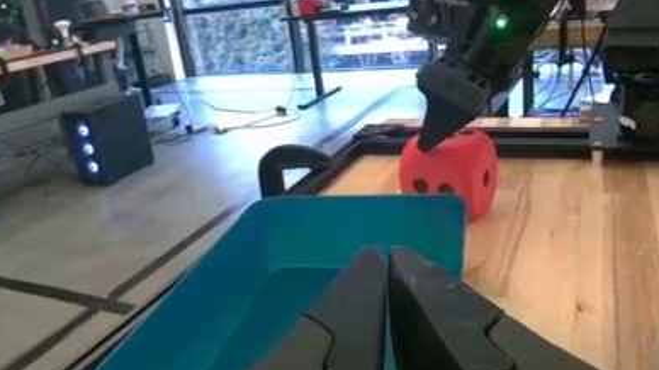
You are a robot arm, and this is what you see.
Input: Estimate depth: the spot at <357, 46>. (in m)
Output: 4.900 m
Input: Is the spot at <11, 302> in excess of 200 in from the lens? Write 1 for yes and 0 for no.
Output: 0
